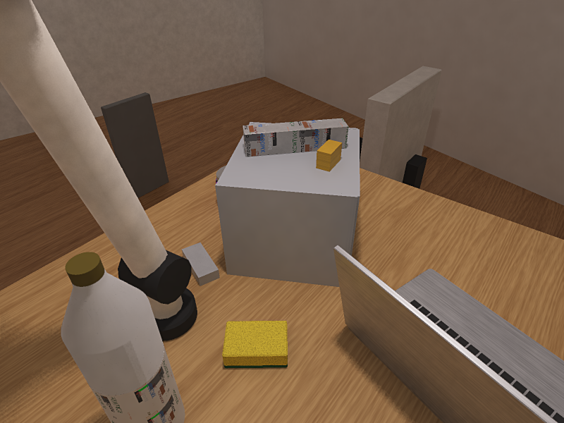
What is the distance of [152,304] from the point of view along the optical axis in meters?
0.616

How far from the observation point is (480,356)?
602 millimetres

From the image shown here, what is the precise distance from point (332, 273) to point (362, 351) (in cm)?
15.0

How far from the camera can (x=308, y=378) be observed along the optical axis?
589mm

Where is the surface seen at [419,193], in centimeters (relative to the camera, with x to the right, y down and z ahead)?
(35.9, -4.7, 99.1)

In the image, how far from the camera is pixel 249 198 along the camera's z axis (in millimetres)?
643

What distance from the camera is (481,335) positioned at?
63.4cm

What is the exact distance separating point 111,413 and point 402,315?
358 millimetres

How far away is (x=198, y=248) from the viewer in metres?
0.794

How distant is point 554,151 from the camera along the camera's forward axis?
2408 mm

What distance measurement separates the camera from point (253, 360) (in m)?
0.590

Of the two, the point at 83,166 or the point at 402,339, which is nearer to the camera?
the point at 83,166

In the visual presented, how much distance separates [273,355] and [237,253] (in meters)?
0.213

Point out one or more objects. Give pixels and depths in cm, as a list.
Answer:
- bottle (118,346): 37.1 cm
- block (328,155): 65.4 cm
- sponge (255,344): 59.7 cm

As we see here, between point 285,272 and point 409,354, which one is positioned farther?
point 285,272

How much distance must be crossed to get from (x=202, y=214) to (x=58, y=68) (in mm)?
585

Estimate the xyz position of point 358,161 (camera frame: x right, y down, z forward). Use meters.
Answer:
(0.140, -0.091, 0.699)

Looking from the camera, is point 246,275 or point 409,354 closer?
point 409,354
